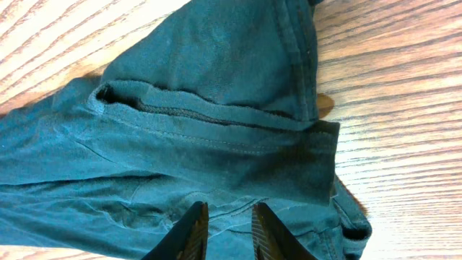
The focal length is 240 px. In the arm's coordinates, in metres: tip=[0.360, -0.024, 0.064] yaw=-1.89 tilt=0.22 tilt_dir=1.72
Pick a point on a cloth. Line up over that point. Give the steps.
Cloth: pixel (193, 127)
Going straight down, the gripper lands at: (242, 160)
Error right in the image ≈ -0.028 m
Error up in the image ≈ 0.015 m
Image right, in the arm's axes = (cos(yaw), sin(yaw)) = (cos(-1.89), sin(-1.89)) = (-0.314, -0.949)
Image up, in the arm's axes = (-sin(yaw), cos(yaw)) = (0.949, -0.314)
Move = error right × image right + error up × image up = -0.028 × (-0.314, -0.949) + 0.015 × (0.949, -0.314) = (0.023, 0.022) m
New position = tip + move = (0.360, -0.024) + (0.023, 0.022) = (0.383, -0.002) m
Length of the move = √(0.023² + 0.022²) = 0.032 m
Lined up before the move (within 0.02 m)? 0.032 ≥ 0.02, so no
